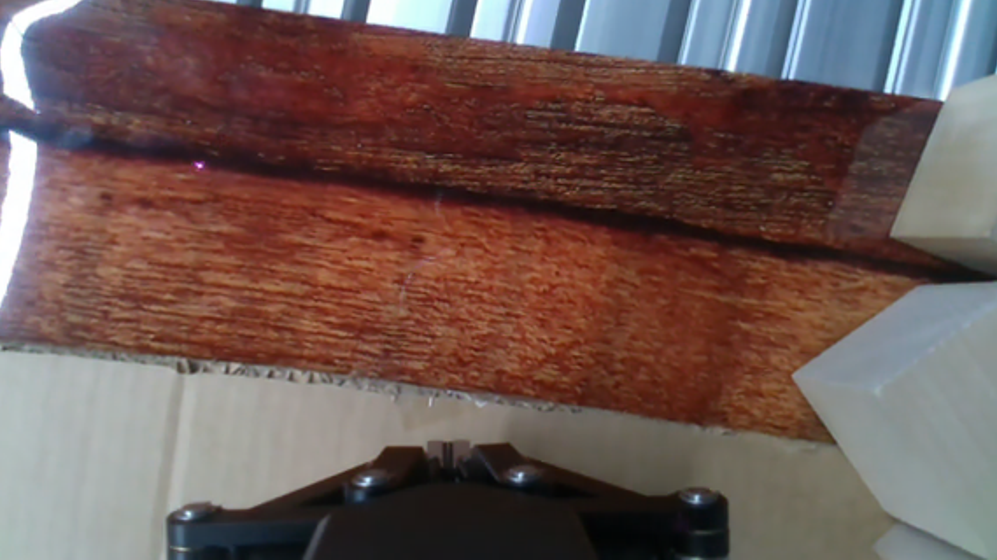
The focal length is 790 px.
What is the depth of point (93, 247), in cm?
30.2
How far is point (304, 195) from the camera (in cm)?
30.1
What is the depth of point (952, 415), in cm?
23.7
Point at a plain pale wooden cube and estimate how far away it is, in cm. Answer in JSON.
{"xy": [910, 385], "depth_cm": 23.8}
